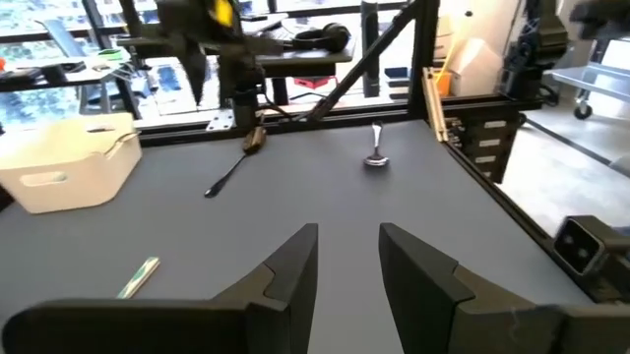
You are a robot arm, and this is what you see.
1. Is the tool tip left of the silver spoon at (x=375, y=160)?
Yes
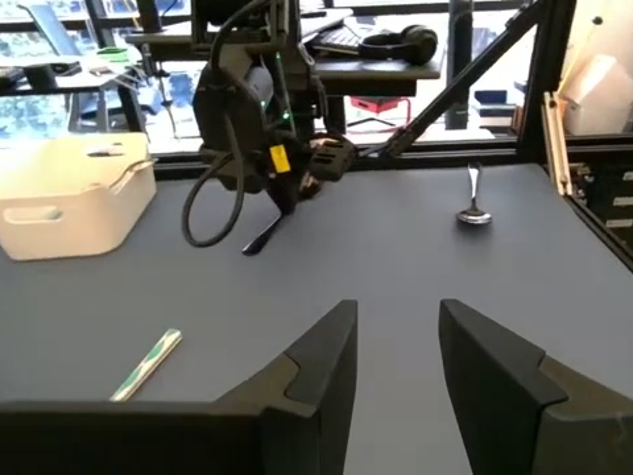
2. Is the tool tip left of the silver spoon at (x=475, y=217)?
Yes
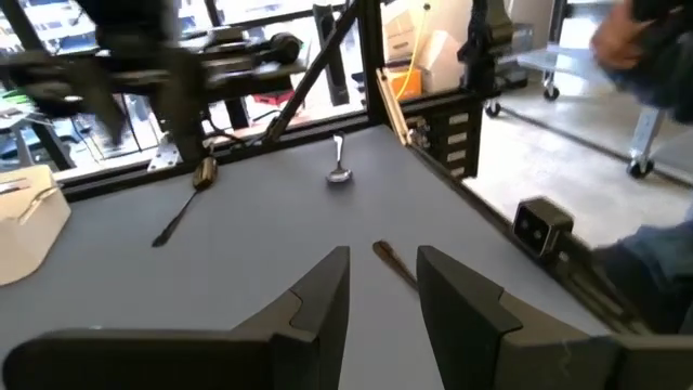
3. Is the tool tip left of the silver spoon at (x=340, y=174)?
No
